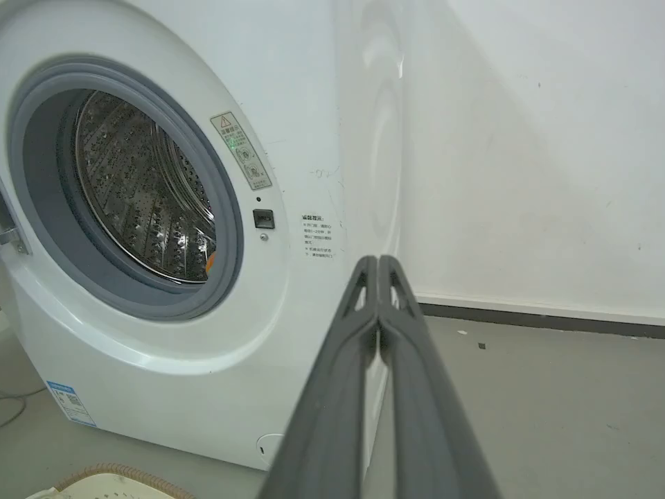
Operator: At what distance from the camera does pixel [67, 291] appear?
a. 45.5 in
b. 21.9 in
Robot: b. 21.9 in
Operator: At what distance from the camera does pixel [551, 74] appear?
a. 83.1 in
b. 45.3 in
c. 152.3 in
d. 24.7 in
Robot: d. 24.7 in
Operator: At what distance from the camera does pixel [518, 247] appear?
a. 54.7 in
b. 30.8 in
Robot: b. 30.8 in
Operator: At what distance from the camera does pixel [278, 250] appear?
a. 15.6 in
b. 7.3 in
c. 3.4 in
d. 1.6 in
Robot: a. 15.6 in
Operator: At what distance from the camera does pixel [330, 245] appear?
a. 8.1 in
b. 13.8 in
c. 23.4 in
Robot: b. 13.8 in
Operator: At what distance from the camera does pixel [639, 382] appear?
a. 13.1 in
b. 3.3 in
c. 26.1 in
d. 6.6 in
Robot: c. 26.1 in
